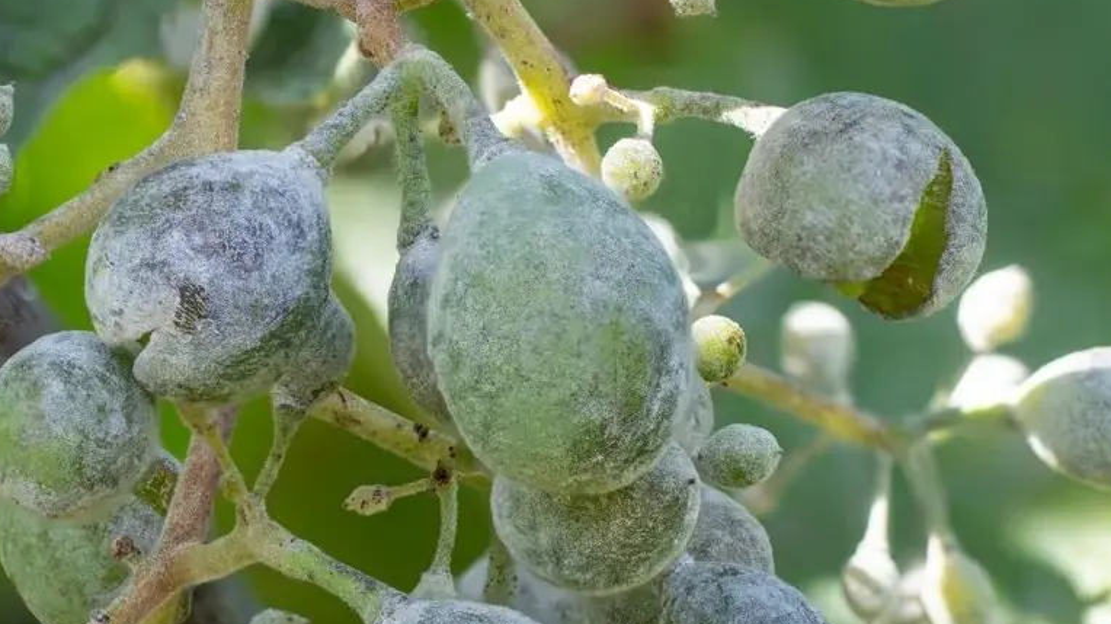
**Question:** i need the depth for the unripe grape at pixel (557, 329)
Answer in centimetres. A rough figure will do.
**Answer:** approximately 10 centimetres

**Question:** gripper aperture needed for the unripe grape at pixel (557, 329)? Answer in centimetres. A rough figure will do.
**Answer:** approximately 1 centimetre

